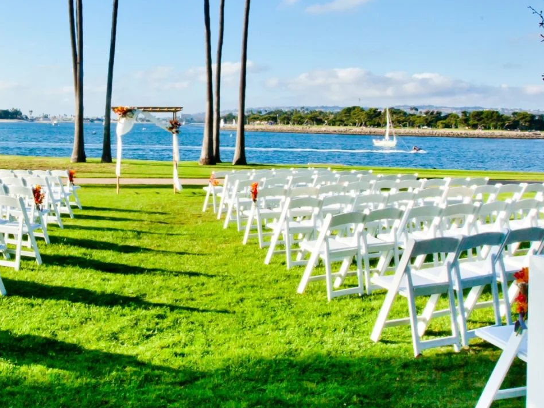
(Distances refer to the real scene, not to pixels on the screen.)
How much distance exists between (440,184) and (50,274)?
9.13m

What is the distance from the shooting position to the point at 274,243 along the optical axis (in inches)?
341

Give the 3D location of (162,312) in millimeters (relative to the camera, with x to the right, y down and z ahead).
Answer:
(-1085, 1005, 6272)

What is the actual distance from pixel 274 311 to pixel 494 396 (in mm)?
2673

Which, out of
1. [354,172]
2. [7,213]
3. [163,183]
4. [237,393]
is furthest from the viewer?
[163,183]

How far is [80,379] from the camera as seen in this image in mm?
4469

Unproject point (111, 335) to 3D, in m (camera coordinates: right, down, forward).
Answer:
(-1.38, 1.09, 5.49)

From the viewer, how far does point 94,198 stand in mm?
14936

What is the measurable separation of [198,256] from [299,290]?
219cm

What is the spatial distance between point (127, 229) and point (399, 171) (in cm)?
1848

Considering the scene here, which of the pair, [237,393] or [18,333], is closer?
[237,393]

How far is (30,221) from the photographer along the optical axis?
781cm

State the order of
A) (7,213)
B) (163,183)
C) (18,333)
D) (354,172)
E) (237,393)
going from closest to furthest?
(237,393) → (18,333) → (7,213) → (354,172) → (163,183)

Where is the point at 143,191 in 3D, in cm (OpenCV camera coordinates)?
(-341, -34, 1661)

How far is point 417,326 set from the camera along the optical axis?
18.0ft

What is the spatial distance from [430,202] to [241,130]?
17637mm

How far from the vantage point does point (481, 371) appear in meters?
5.20

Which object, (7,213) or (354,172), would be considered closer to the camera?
(7,213)

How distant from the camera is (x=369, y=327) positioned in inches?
244

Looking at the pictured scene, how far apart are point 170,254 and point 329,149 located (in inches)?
2803

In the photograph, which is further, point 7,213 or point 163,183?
point 163,183

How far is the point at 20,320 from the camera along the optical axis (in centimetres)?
568

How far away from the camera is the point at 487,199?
35.3ft
